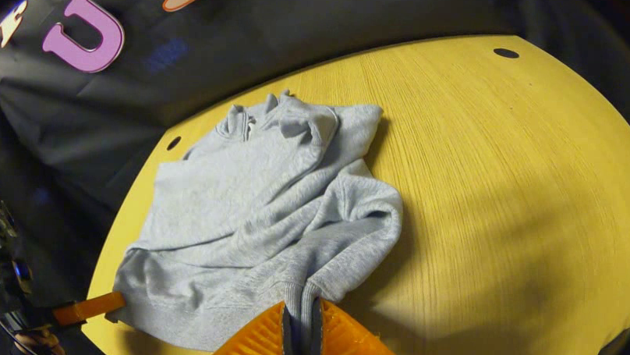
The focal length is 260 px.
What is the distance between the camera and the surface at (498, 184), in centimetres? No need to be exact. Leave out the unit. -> 21
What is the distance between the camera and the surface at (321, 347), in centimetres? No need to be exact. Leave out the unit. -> 8
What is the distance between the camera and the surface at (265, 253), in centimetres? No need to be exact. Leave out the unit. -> 23
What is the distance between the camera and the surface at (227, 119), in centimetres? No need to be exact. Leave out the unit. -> 46
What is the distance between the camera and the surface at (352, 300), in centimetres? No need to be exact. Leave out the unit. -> 19
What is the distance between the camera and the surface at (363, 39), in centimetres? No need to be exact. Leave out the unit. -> 45
